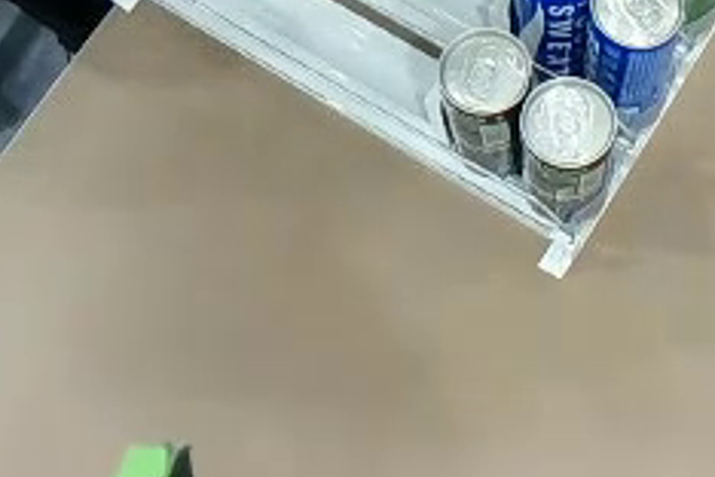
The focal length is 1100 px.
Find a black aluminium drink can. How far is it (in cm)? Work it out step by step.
Location: (484, 62)
Edges: (444, 100), (520, 100)
Size in pixels = 520 − 444 = 76 px
Actual size ≈ 4.2 cm
Distance from the camera = focal length × actual size ÷ size in pixels = 1100 × 4.2 ÷ 76 = 60.8 cm
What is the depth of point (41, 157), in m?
0.725
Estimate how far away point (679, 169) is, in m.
0.708
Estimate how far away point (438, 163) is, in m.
0.698
